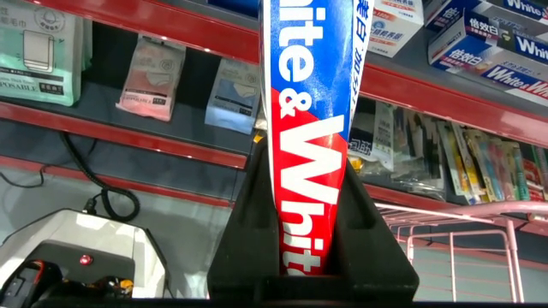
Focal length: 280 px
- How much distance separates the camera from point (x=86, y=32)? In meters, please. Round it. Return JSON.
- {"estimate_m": 0.63}
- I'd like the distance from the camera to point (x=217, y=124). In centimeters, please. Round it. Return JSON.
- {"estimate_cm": 68}
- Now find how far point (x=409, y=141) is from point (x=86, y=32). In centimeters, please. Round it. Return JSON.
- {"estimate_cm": 84}
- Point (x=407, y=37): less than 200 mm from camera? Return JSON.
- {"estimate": false}
